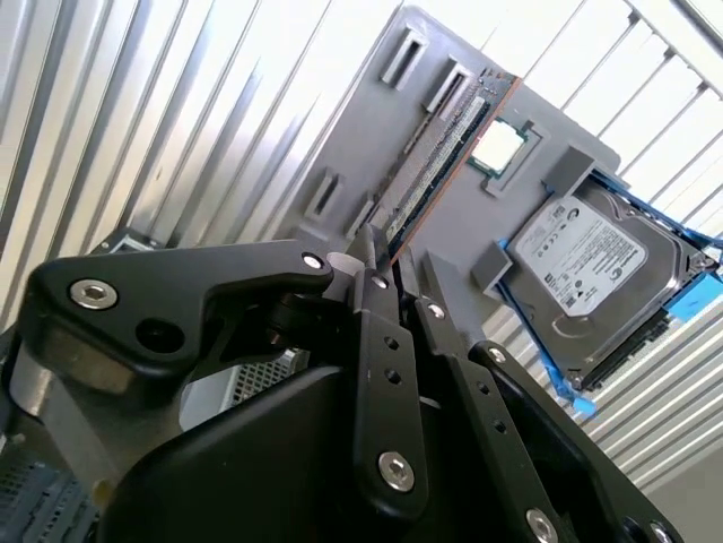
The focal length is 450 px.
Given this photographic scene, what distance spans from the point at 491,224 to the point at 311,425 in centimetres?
32.4

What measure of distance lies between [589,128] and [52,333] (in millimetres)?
371

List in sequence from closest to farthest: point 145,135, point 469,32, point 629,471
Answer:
point 469,32, point 145,135, point 629,471

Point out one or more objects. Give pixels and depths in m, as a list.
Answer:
- plate (373, 125): 0.326 m
- hard drive (593, 273): 0.280 m
- processor chip (496, 148): 0.326 m
- ram (442, 148): 0.140 m

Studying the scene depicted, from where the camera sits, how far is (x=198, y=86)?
31.4 cm

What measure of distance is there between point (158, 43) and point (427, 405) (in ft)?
1.035

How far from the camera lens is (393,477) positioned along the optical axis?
0.203 ft

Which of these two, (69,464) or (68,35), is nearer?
(69,464)

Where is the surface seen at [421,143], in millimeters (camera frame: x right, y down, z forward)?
(46, -95, 332)

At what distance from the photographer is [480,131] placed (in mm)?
125

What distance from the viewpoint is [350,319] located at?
0.328 ft

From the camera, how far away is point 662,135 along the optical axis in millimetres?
344

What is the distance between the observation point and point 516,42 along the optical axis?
30.8 centimetres

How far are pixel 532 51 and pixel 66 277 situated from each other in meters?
0.333

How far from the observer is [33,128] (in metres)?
0.324

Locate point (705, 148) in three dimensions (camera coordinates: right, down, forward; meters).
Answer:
(0.273, -0.096, 0.350)

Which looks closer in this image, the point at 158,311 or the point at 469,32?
the point at 158,311

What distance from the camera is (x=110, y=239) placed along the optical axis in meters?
0.343
